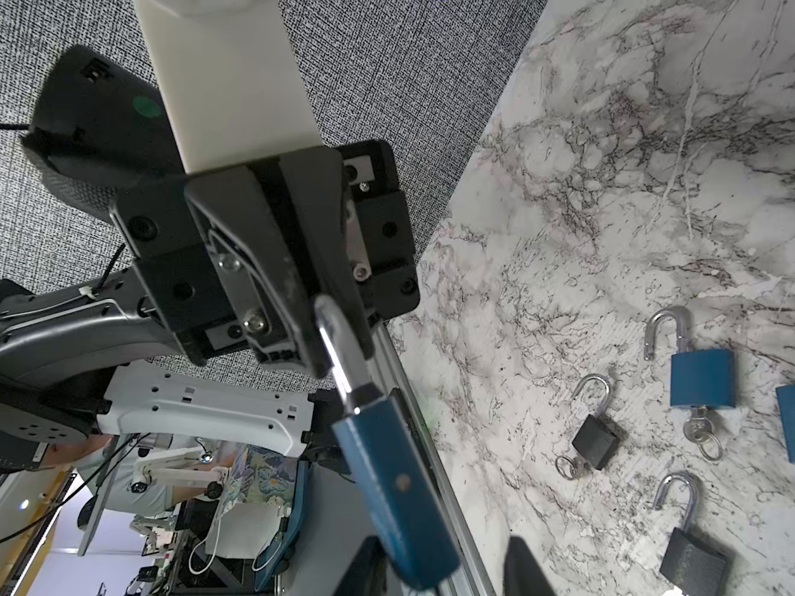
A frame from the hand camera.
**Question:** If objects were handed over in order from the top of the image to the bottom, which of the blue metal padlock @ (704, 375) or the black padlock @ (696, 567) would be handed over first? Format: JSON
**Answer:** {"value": "the blue metal padlock"}

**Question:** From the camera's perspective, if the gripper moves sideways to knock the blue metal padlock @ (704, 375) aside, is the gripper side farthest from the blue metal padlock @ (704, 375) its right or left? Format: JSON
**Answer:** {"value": "left"}

